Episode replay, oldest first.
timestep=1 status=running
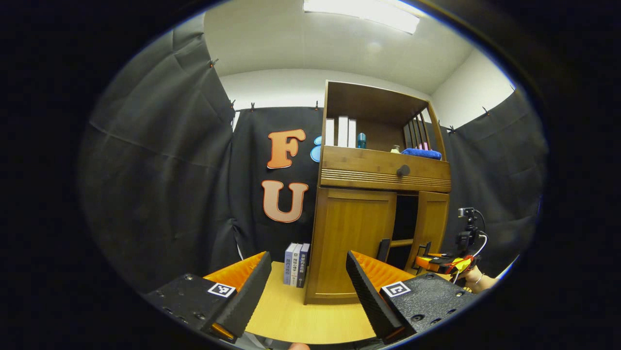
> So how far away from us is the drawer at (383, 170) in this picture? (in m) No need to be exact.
0.5
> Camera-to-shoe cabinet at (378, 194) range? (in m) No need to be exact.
0.5
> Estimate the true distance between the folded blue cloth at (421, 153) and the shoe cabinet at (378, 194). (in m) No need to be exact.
0.3
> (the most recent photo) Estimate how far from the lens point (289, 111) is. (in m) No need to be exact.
1.3
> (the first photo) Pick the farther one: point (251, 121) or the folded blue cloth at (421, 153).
point (251, 121)
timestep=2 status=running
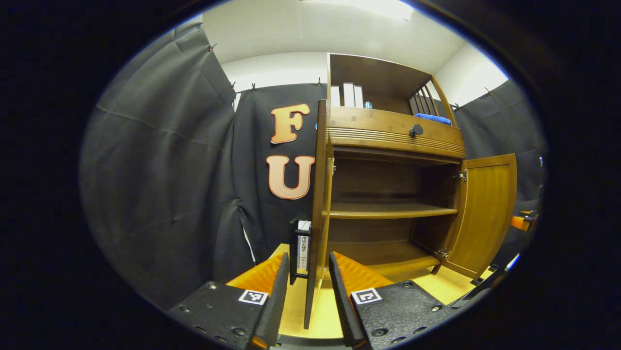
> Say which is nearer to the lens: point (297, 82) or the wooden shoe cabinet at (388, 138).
wooden shoe cabinet at (388, 138)
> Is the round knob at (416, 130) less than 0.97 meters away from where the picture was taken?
yes
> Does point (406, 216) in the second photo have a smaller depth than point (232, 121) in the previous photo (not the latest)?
yes
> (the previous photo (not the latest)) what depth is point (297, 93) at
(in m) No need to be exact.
2.3
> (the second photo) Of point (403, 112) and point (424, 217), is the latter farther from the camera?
no
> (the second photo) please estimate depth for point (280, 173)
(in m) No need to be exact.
1.1
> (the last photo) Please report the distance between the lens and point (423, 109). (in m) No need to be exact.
0.7
